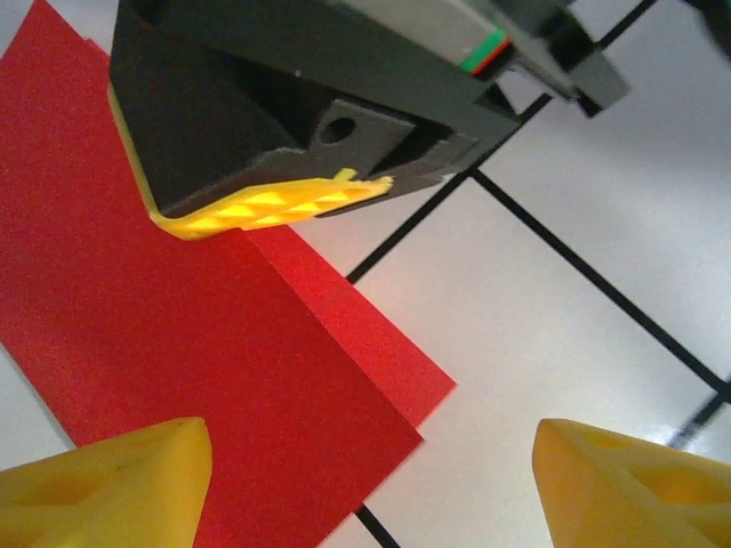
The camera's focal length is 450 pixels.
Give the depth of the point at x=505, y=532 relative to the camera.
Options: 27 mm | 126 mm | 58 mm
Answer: 126 mm
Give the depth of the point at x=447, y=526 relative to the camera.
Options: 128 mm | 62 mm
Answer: 128 mm
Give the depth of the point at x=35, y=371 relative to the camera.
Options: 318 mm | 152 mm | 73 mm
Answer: 152 mm
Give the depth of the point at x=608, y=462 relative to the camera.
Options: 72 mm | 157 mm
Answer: 72 mm
